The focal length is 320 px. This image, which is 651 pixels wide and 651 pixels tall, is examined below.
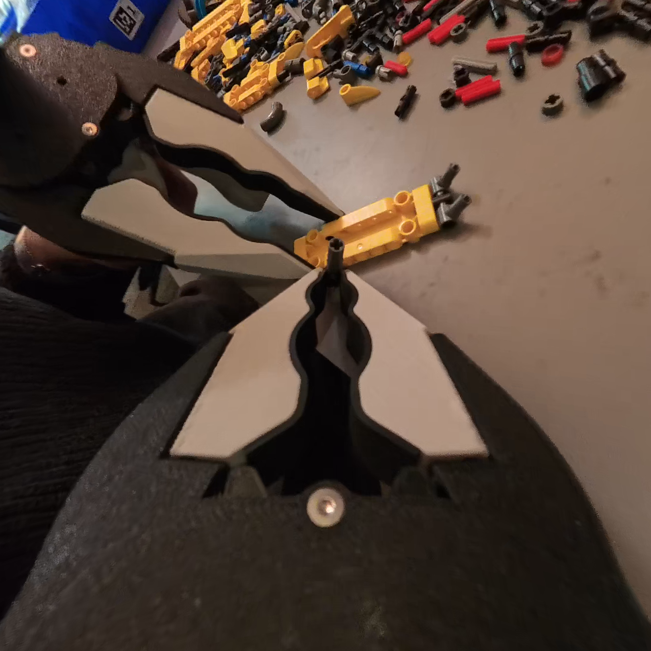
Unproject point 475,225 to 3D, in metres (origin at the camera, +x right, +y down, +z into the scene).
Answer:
(0.061, -0.041, 0.128)

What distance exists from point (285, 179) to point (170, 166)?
84mm

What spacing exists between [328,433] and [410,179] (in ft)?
0.406

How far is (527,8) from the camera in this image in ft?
0.440

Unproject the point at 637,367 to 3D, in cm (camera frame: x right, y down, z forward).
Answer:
(9.1, 1.2, 9.2)

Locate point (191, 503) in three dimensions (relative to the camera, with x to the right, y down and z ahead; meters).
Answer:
(-0.023, 0.031, 0.059)

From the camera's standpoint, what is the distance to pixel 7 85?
0.129m

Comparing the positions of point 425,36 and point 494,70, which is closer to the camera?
point 494,70

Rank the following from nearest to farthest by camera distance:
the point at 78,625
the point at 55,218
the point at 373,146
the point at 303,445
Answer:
the point at 78,625 < the point at 303,445 < the point at 55,218 < the point at 373,146

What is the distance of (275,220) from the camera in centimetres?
19.4

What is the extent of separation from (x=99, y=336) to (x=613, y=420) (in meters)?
0.235

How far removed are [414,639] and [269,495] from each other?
0.093 feet

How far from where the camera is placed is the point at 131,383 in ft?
0.589

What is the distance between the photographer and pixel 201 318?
0.232m

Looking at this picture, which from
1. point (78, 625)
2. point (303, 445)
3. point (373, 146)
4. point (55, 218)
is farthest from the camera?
point (373, 146)

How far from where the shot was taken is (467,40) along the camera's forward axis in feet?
0.498

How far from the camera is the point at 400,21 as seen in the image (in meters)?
0.175

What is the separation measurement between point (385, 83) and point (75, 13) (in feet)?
1.533

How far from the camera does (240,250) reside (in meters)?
0.141

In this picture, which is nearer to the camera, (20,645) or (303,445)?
(20,645)

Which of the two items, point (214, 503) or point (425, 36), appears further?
point (425, 36)

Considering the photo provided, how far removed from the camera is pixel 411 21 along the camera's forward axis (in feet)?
0.547

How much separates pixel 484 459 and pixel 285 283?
13.1 centimetres
